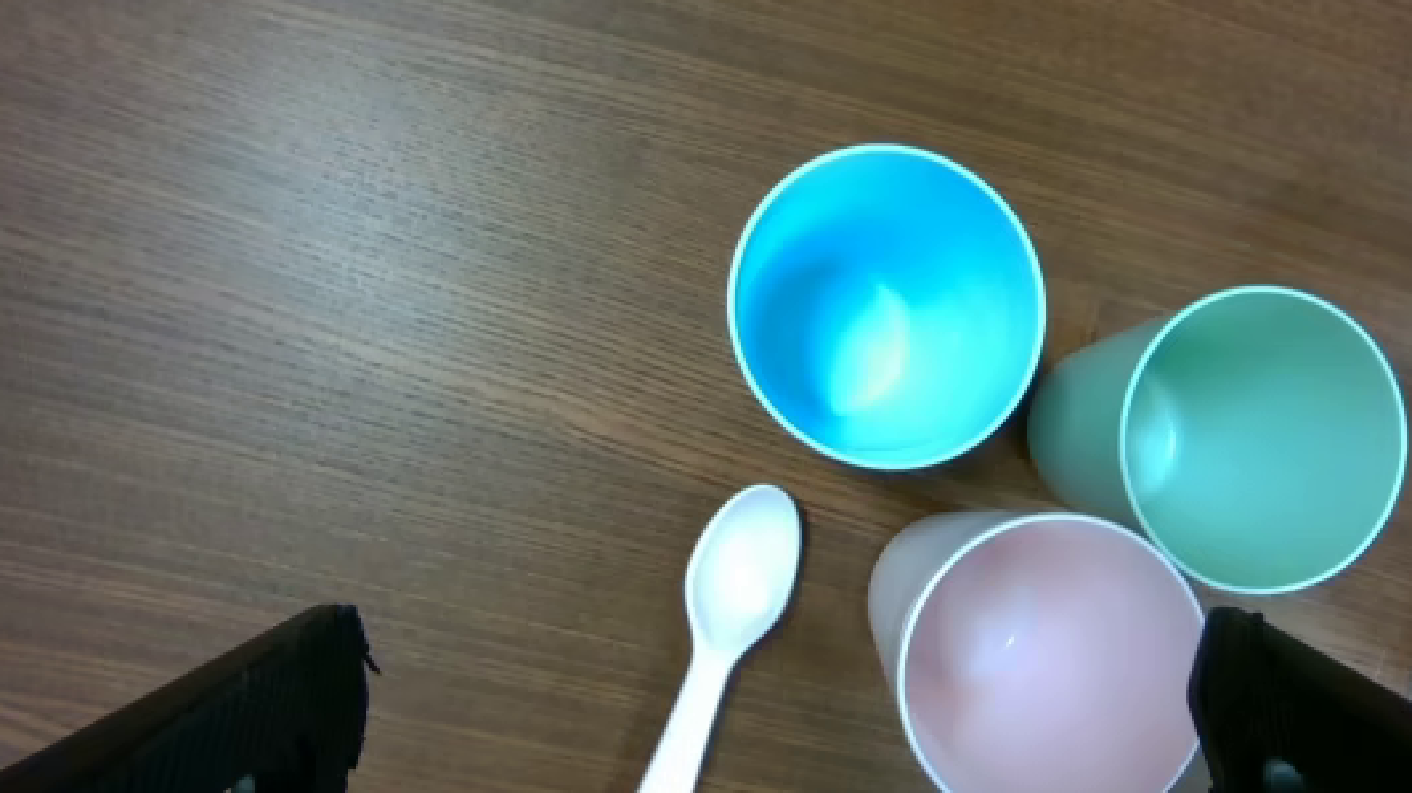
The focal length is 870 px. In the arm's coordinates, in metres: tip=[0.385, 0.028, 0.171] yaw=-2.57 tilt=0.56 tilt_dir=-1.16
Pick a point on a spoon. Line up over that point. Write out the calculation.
Spoon: at (744, 558)
Where the gripper would land: (722, 506)
Offset right in the picture ≈ 0.008 m
Offset up in the picture ≈ -0.016 m
Picture right, in the arm's axes = (cos(yaw), sin(yaw)) = (cos(-2.57), sin(-2.57)) = (-0.841, -0.541)
Picture up, in the arm's axes = (-sin(yaw), cos(yaw)) = (0.541, -0.841)
Move = offset right · picture right + offset up · picture up = 0.008 · (-0.841, -0.541) + (-0.016) · (0.541, -0.841) = (-0.015, 0.009) m
New position = tip + move = (0.385, 0.028) + (-0.015, 0.009) = (0.370, 0.037) m
Distance to move = √((-0.015)² + 0.009²) = 0.017 m
Already lined up (within 0.02 m)? 0.017 < 0.02, so yes
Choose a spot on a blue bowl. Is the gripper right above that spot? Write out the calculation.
Blue bowl: at (885, 274)
Where the gripper would land: (722, 506)
Offset right in the picture ≈ 0.052 m
Offset up in the picture ≈ 0.075 m
Picture right, in the arm's axes = (cos(yaw), sin(yaw)) = (cos(-2.57), sin(-2.57)) = (-0.841, -0.541)
Picture up, in the arm's axes = (-sin(yaw), cos(yaw)) = (0.541, -0.841)
Move = offset right · picture right + offset up · picture up = 0.052 · (-0.841, -0.541) + 0.075 · (0.541, -0.841) = (-0.003, -0.091) m
New position = tip + move = (0.385, 0.028) + (-0.003, -0.091) = (0.382, -0.063) m
Distance to move = √((-0.003)² + (-0.091)²) = 0.091 m
Lined up (within 0.02 m)? 0.091 ≥ 0.02, so no
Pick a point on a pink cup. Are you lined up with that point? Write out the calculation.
Pink cup: at (1033, 608)
Where the gripper would land: (722, 506)
Offset right in the picture ≈ 0.091 m
Offset up in the picture ≈ -0.028 m
Picture right, in the arm's axes = (cos(yaw), sin(yaw)) = (cos(-2.57), sin(-2.57)) = (-0.841, -0.541)
Picture up, in the arm's axes = (-sin(yaw), cos(yaw)) = (0.541, -0.841)
Move = offset right · picture right + offset up · picture up = 0.091 · (-0.841, -0.541) + (-0.028) · (0.541, -0.841) = (-0.092, -0.026) m
New position = tip + move = (0.385, 0.028) + (-0.092, -0.026) = (0.293, 0.002) m
Distance to move = √((-0.092)² + (-0.026)²) = 0.096 m
Lined up (within 0.02 m)? 0.096 ≥ 0.02, so no
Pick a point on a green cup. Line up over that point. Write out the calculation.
Green cup: at (1216, 423)
Where the gripper would land: (722, 506)
Offset right in the picture ≈ 0.158 m
Offset up in the picture ≈ 0.028 m
Picture right, in the arm's axes = (cos(yaw), sin(yaw)) = (cos(-2.57), sin(-2.57)) = (-0.841, -0.541)
Picture up, in the arm's axes = (-sin(yaw), cos(yaw)) = (0.541, -0.841)
Move = offset right · picture right + offset up · picture up = 0.158 · (-0.841, -0.541) + 0.028 · (0.541, -0.841) = (-0.118, -0.109) m
New position = tip + move = (0.385, 0.028) + (-0.118, -0.109) = (0.267, -0.081) m
Distance to move = √((-0.118)² + (-0.109)²) = 0.161 m
Already lined up (within 0.02 m)? 0.161 ≥ 0.02, so no
